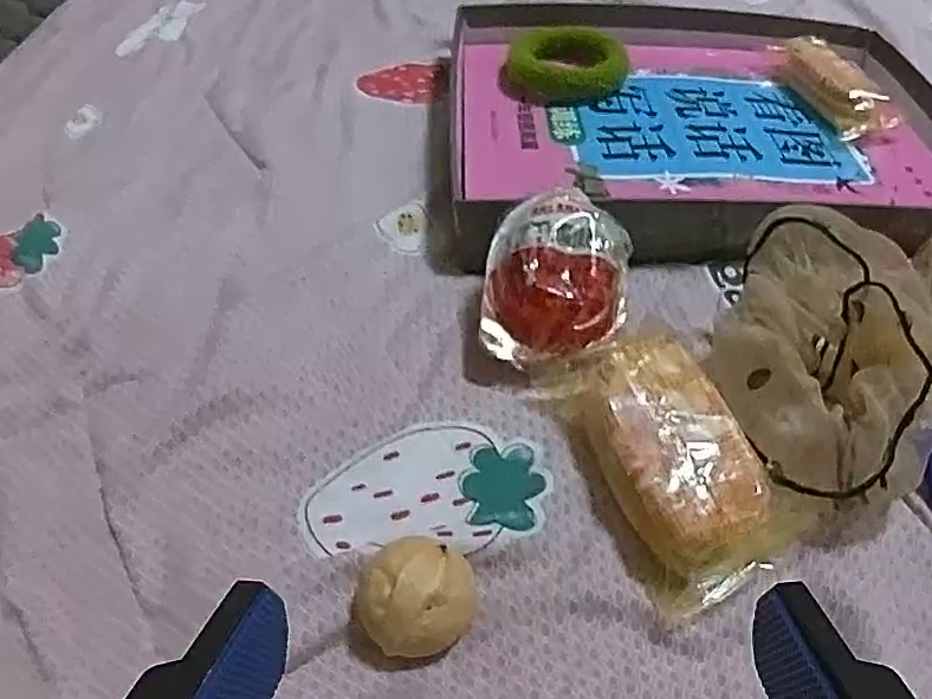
### After rotating the photo 90 degrees counterclockwise, is the wrapped orange biscuit lower or higher than the long orange biscuit pack?
higher

### Suppose someone mistakenly exchanged the positions of the wrapped orange biscuit and the long orange biscuit pack. Would the long orange biscuit pack end up on the right or left of the wrapped orange biscuit from this camera's view?
right

